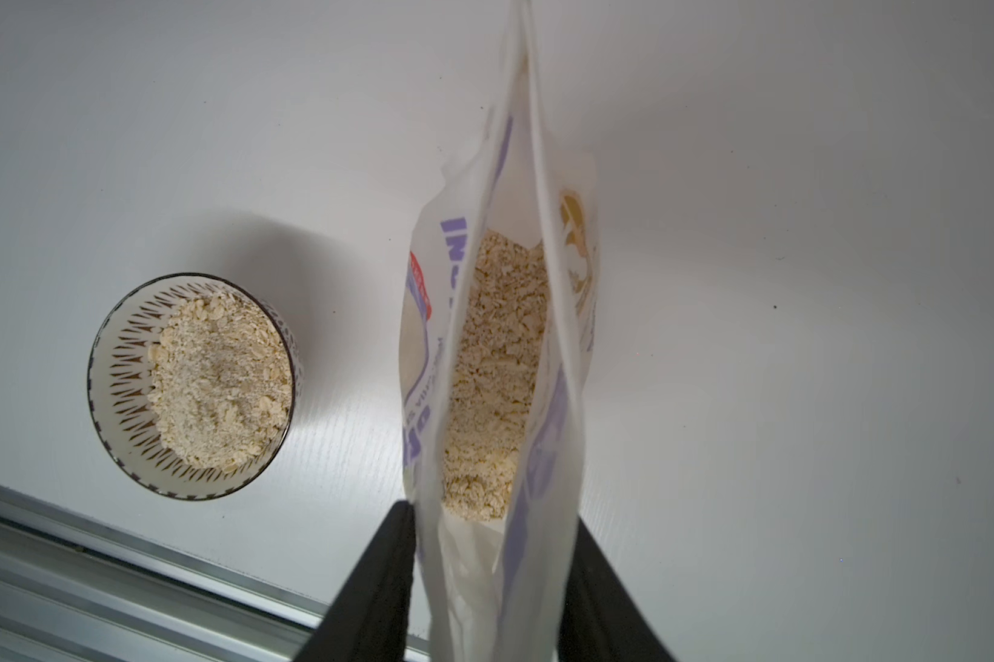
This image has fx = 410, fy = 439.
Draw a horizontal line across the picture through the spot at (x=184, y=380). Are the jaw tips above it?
No.
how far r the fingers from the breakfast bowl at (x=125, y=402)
About 25.1 cm from the breakfast bowl at (x=125, y=402).
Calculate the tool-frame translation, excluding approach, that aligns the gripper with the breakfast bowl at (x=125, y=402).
It's 20.9 cm left and 7.0 cm down.
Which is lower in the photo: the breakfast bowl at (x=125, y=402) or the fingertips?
The fingertips are lower in the photo.
